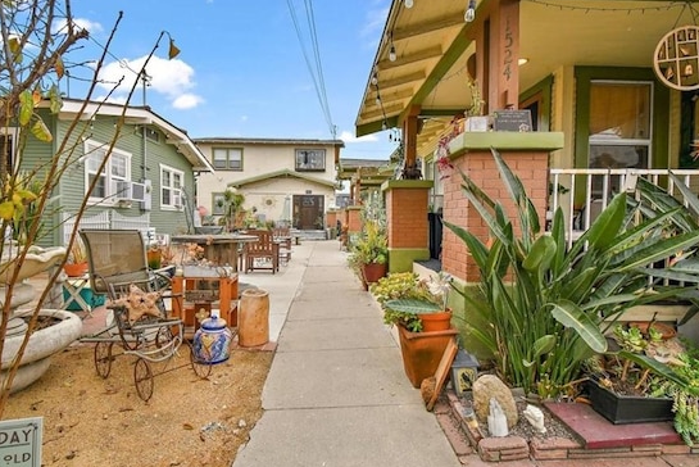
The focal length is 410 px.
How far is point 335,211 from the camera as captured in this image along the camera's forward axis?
23.4 m

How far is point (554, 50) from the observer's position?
4972 mm

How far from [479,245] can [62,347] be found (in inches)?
125

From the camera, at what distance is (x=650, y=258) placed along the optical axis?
8.10 ft

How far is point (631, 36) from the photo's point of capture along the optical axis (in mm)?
4609

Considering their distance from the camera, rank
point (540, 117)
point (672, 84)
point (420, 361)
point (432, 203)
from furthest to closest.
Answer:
point (432, 203)
point (540, 117)
point (672, 84)
point (420, 361)

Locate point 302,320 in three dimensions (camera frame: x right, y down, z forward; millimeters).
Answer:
(-585, 1056, 5025)

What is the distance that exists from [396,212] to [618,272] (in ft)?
12.7

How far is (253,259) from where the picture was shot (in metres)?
9.31

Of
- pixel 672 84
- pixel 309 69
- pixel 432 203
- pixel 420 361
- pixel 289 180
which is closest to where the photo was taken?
pixel 420 361

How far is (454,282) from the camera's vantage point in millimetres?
3455

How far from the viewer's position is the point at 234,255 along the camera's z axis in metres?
7.33

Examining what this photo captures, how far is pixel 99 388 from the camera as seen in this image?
3122 mm

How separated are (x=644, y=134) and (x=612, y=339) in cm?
379

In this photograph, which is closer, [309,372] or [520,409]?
[520,409]

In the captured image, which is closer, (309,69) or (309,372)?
(309,372)

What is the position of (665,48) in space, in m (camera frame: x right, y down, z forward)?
(2.88, -1.69, 3.86)

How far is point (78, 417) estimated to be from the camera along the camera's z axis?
2.69 m

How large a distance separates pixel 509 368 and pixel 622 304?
0.83m

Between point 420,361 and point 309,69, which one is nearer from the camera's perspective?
point 420,361

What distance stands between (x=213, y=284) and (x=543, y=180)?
3.38 meters

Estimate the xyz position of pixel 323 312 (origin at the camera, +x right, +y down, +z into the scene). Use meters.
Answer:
(-0.34, 1.04, 5.42)

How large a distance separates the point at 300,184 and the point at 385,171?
10348 millimetres
